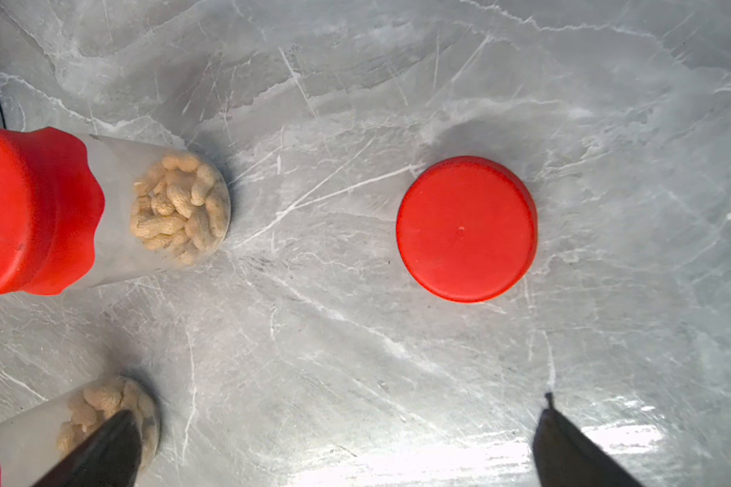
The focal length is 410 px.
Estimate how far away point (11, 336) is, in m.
0.364
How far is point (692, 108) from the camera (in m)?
0.188
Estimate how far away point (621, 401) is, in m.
0.197
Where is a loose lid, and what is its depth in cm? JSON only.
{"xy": [467, 228], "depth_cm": 19.4}
